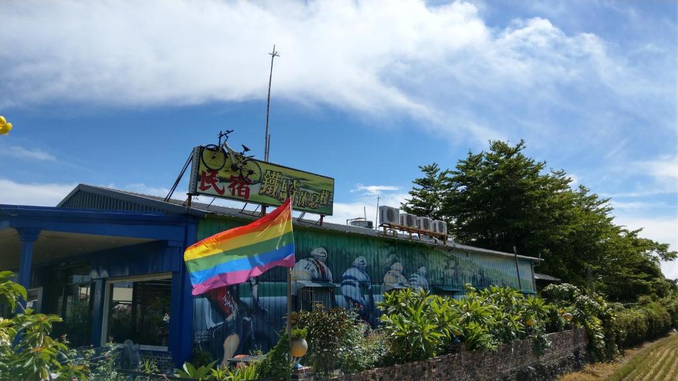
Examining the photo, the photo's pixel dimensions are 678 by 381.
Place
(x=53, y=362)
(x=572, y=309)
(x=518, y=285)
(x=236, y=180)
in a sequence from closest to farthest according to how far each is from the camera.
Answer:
(x=53, y=362), (x=236, y=180), (x=572, y=309), (x=518, y=285)

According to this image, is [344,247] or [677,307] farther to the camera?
[677,307]

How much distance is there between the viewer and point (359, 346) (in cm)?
903

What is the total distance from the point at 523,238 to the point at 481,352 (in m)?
30.0

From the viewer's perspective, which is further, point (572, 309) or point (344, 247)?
point (572, 309)

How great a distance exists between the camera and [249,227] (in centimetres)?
762

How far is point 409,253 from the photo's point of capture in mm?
18344

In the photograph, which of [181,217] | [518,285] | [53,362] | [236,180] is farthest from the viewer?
[518,285]

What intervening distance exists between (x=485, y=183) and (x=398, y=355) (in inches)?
1350

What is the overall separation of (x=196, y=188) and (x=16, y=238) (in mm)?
4488

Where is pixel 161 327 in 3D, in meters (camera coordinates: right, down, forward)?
(-4.56, 3.52, 12.19)

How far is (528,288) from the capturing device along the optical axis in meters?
26.6

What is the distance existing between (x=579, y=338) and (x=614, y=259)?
29737 mm

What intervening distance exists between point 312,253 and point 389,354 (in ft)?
16.1

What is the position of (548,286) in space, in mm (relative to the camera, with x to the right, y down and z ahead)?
(8599, 3953, 19422)

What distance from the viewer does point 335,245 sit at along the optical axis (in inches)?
592

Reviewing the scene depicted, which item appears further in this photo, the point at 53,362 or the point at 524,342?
the point at 524,342

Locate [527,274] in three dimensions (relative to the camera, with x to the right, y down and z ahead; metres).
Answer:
(10.72, 4.80, 26.94)

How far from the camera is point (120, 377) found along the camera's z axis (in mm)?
6465

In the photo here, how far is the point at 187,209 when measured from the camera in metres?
11.4

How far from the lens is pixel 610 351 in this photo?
66.7ft

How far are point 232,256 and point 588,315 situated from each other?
17.4 m

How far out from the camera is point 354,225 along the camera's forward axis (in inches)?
898
